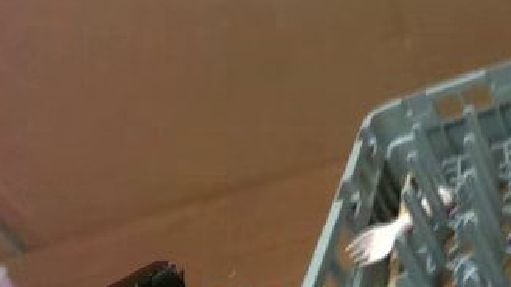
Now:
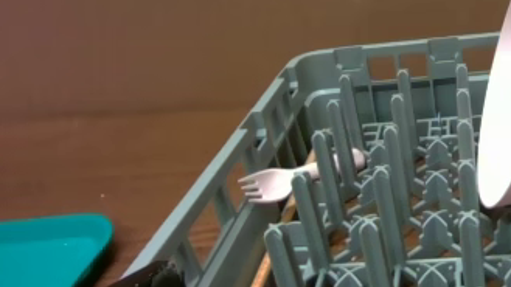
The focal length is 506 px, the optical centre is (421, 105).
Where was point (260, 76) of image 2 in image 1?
[338, 134]
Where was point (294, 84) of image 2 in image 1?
[372, 141]
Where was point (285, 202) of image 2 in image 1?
[389, 257]
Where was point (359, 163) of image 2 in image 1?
[447, 203]
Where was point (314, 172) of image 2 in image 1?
[408, 223]
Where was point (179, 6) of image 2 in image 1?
[255, 89]
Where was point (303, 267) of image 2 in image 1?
out of view
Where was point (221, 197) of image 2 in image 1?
[335, 270]
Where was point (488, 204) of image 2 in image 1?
out of view
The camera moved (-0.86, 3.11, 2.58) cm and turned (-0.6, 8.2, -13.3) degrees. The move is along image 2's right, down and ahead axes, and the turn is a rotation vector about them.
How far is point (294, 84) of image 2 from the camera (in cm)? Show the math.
Match in image 1: (372, 141)
Lens distortion: small
With the camera's turn undone = (372, 141) rotated by (0.6, -8.2, 13.3) degrees = (291, 116)
Parallax in y = 116 - 84 = 32 px
Pixels from centre = 116 - 105 = 11 px
Depth = (focal length * move down - pixels from centre * move ahead) / parallax = (506 * 3.11 - 11 * 2.58) / 32 = (1573.66 - 28.38) / 32 = 1545.28 / 32 = 48.3 cm
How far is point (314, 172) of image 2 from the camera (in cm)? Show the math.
Match in image 1: (408, 223)
Lens distortion: small
With the camera's turn undone = (408, 223) rotated by (0.6, -8.2, 13.3) degrees = (309, 205)
Parallax in y = 205 - 172 = 33 px
Pixels from centre = 205 - 105 = 100 px
Depth = (focal length * move down - pixels from centre * move ahead) / parallax = (506 * 3.11 - 100 * 2.58) / 33 = (1573.66 - 258) / 33 = 1315.66 / 33 = 39.9 cm
